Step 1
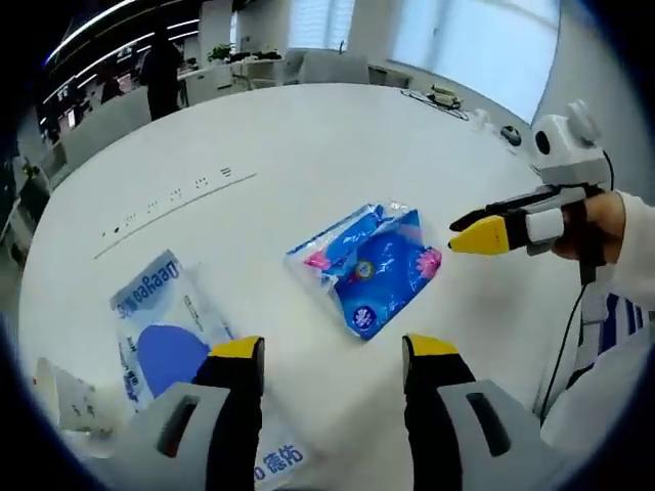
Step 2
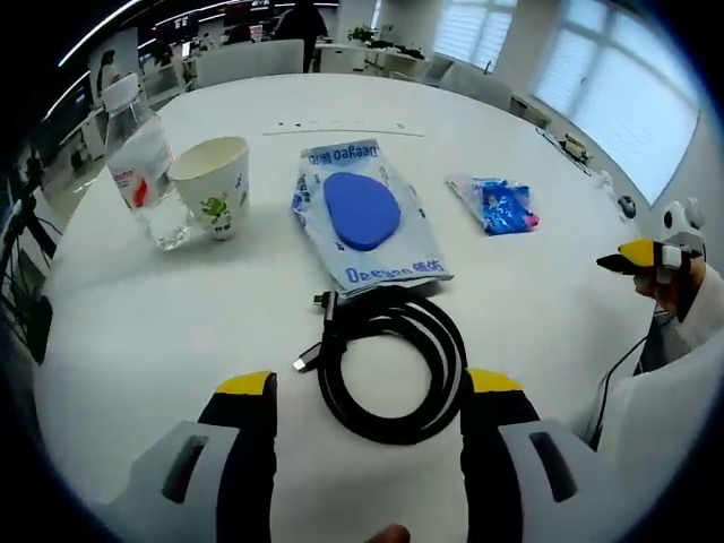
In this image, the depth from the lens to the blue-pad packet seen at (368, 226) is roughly 22 cm.
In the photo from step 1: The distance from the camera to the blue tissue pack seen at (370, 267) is 19 cm.
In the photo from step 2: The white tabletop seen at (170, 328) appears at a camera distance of 14 cm.
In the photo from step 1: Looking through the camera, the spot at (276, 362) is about 14 cm away.
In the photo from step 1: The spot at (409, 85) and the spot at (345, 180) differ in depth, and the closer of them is the spot at (345, 180).
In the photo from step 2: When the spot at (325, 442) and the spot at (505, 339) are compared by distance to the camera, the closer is the spot at (325, 442).
